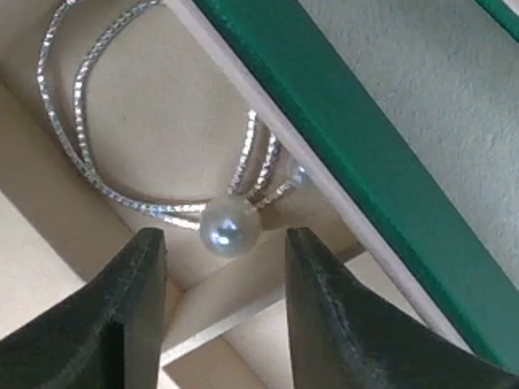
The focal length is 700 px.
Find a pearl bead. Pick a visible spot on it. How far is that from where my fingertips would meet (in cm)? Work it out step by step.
Where the fingertips would meet: pixel (224, 243), depth ≈ 15.0 cm
Pearl bead: pixel (232, 228), depth ≈ 17.4 cm
Forward = object depth - fingertip depth = 17.4 - 15.0 = 2.4 cm
Right of the fingertips ≈ 0.2 cm
Down from the fingertips ≈ -0.1 cm
Distance = √(forward² + right² + down²) = √(2.4² + 0.2² + (-0.1)²) = 2.4 cm
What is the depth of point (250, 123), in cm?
17.2
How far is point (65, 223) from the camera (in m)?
0.169
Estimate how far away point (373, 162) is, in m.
0.130
